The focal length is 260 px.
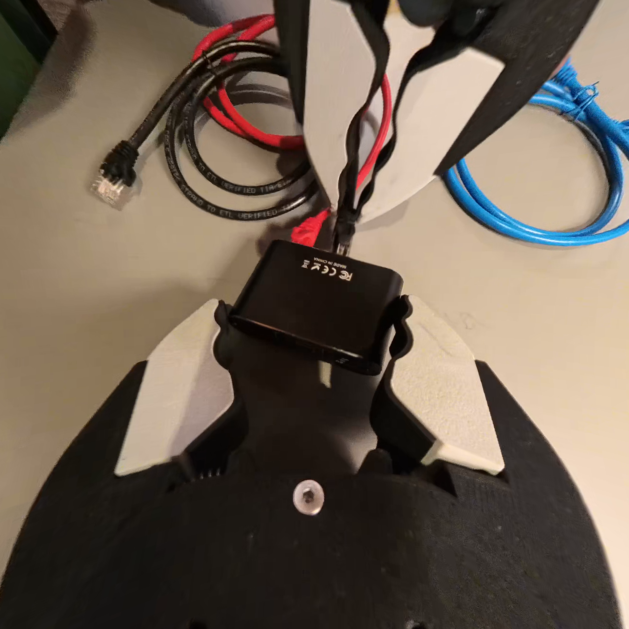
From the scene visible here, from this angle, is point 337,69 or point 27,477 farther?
point 27,477

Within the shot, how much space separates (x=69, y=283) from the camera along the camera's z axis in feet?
0.508

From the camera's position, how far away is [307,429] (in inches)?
5.57

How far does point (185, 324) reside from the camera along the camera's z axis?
0.104m

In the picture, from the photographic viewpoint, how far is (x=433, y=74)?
0.293 ft

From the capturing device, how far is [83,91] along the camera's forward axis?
0.193 meters

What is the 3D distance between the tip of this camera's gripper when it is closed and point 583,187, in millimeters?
225

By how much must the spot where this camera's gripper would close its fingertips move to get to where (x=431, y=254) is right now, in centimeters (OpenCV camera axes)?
(7.9, -3.1, 3.0)

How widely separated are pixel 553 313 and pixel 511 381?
5.6 cm

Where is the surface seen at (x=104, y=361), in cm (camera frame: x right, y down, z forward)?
(-11.5, 2.6, 14.5)

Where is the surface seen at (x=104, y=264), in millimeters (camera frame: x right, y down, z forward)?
(-127, -30, 159)

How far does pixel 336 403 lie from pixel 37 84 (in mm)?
306

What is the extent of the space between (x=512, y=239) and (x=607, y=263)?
2.58 inches

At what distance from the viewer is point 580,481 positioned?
14.2 cm

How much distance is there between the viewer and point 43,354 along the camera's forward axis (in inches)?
5.64

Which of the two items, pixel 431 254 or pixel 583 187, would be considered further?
pixel 583 187

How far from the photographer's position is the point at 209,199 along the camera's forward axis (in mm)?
176

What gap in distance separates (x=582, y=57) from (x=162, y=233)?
387 mm

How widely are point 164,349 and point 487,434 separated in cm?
10.0

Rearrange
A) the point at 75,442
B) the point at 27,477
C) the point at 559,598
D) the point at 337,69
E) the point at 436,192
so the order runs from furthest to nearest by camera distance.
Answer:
the point at 436,192, the point at 27,477, the point at 337,69, the point at 75,442, the point at 559,598

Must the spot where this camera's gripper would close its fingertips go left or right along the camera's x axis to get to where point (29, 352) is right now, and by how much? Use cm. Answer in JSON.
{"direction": "left", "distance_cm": 15.3}

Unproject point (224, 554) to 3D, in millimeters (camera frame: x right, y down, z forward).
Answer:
(-15, 39, 43)

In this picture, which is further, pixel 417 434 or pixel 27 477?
pixel 27 477

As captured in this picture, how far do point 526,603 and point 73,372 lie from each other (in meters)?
0.191

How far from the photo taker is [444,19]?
0.093 meters

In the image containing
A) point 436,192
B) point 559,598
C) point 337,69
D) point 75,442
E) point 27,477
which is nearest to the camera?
point 559,598

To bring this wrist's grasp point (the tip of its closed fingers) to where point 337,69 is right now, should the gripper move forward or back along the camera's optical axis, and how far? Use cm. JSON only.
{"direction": "back", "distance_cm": 4.5}
